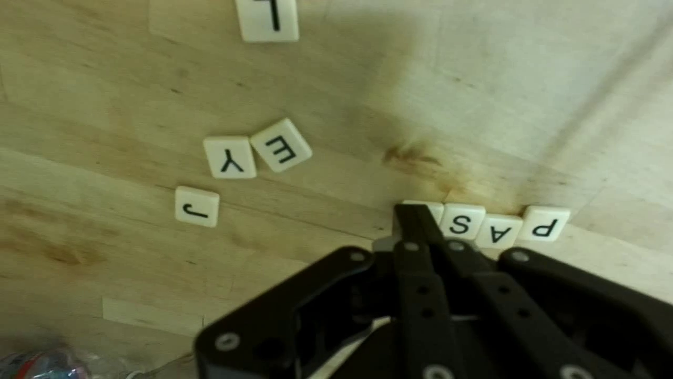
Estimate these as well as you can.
Input: Which of the small square cream-coloured tile at (197, 201) or the partly hidden tile at (464, 216) would a right-to-left scan of the image pass over first?
A) the partly hidden tile
B) the small square cream-coloured tile
Output: A)
Input: If this photo were printed across a two-page spread, which page would the partly hidden tile at (464, 216) be on, left or right?
A) left
B) right
Output: B)
